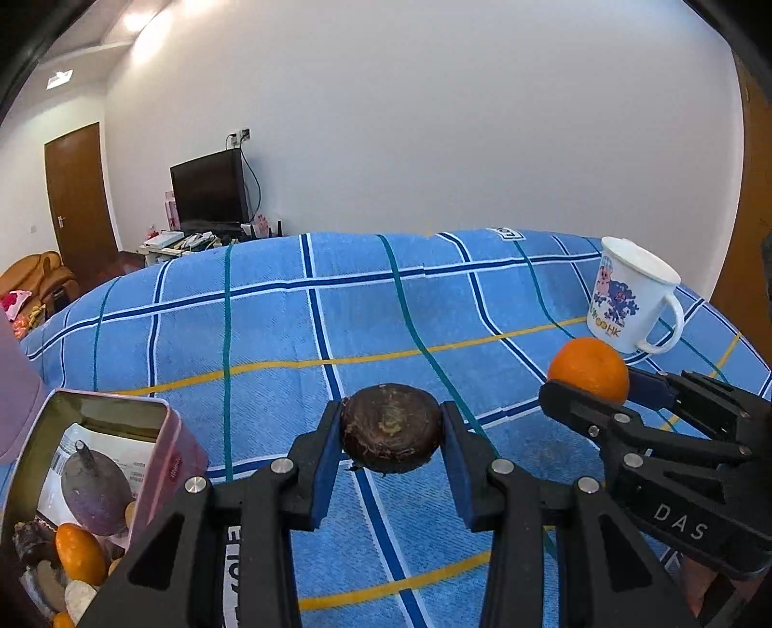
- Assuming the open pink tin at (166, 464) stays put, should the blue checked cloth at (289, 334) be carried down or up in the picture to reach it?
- down
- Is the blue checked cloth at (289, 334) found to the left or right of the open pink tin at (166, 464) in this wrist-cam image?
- right
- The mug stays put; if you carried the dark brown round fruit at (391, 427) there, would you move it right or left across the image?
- right
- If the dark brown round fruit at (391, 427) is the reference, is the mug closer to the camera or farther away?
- farther
